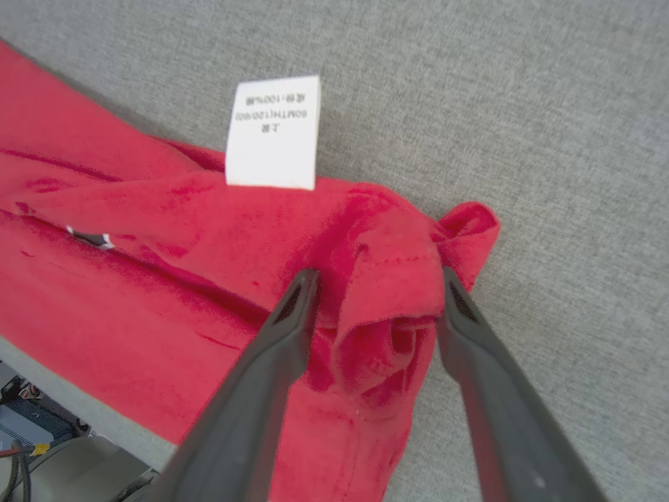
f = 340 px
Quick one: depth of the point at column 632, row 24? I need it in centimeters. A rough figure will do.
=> I'd estimate 10 cm.
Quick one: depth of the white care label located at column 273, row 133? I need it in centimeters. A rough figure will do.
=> I'd estimate 10 cm.
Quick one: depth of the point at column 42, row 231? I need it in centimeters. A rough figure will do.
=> I'd estimate 16 cm.
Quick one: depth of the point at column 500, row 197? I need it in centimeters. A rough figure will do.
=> I'd estimate 11 cm.
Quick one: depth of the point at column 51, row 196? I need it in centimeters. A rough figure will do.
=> I'd estimate 14 cm.
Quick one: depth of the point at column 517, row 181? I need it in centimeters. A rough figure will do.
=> I'd estimate 11 cm.
